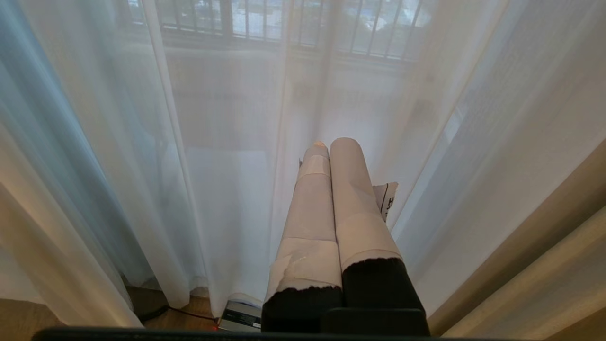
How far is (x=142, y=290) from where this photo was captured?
1082 millimetres

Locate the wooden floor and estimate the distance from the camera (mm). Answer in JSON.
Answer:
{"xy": [180, 322], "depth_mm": 1054}

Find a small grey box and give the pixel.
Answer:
(241, 314)

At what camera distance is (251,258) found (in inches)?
35.82

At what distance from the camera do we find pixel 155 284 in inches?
41.49

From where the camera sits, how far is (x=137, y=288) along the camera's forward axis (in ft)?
3.529
